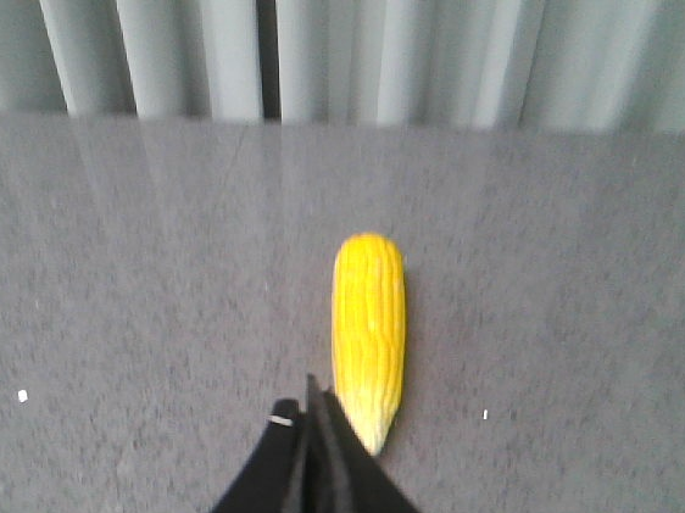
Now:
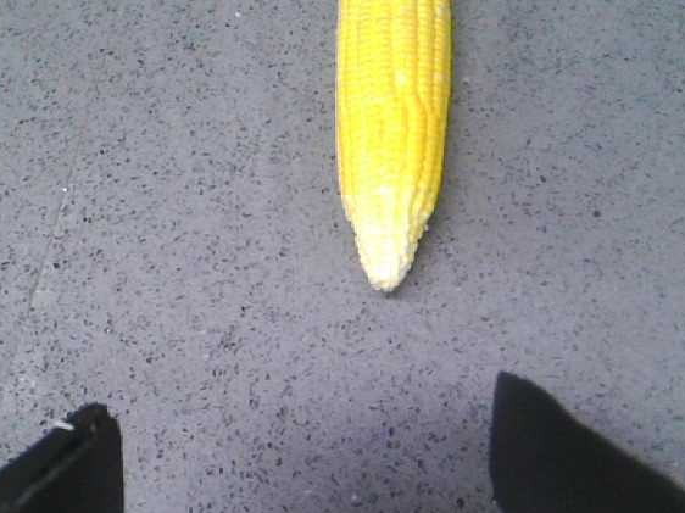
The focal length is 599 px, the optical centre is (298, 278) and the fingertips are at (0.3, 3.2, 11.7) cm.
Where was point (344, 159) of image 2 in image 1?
[337, 373]
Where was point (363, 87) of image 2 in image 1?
[349, 330]
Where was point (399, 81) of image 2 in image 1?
[372, 327]
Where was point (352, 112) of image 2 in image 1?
[342, 345]
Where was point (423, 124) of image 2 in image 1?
[388, 353]
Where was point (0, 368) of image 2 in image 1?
out of view
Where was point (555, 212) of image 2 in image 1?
[484, 413]
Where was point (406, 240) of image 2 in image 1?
[379, 426]
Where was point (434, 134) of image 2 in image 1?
[395, 359]
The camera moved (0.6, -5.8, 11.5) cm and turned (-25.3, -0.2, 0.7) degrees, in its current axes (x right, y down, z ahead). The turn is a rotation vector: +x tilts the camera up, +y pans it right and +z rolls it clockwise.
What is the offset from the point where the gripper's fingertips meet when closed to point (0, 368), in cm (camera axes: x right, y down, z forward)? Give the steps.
In image 1: out of view, so can't triangulate
Depth by eye ≈ 23.8 cm
Right of the camera = (x − centre x) × depth ÷ focal length = (0 − 298) × 23.8 ÷ 599 = -11.8 cm
Down from the camera = (y − centre y) × depth ÷ focal length = (368 − 278) × 23.8 ÷ 599 = 3.6 cm
From the fingertips = (right, down, depth) − fingertips = (-11.8, 3.6, 23.8) − (0.3, 3.2, 11.7) = (-12.1, 0.4, 12.1) cm
If I closed now, would that point be between the fingertips? no
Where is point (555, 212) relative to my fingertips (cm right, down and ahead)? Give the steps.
In image 1: (484, 413)
Lens distortion: small
With the camera's turn undone = (484, 413) rotated by (25.3, 0.2, -0.7) degrees = (486, 142)
Disparity in y = 142 − 212 = -70 px
Pixels from centre = 142 − 278 = -136 px
Depth = (focal length × move down − pixels from centre × move ahead) ÷ disparity = (599 × (-5.8) − (-136) × 11.5) ÷ (-70) = (-3474.2 − (-1564)) ÷ (-70) = -1910.2 ÷ (-70) = 27.3 cm
Right of the camera = (x − centre x) × depth ÷ focal length = (555 − 298) × 27.3 ÷ 599 = 11.7 cm
Down from the camera = (y − centre y) × depth ÷ focal length = (212 − 278) × 27.3 ÷ 599 = -3.0 cm
From the fingertips = (right, down, depth) − fingertips = (11.7, -3.0, 27.3) − (0.3, 3.2, 11.7) = (11.4, -6.2, 15.6) cm
If I closed now, would that point be between the fingertips? no
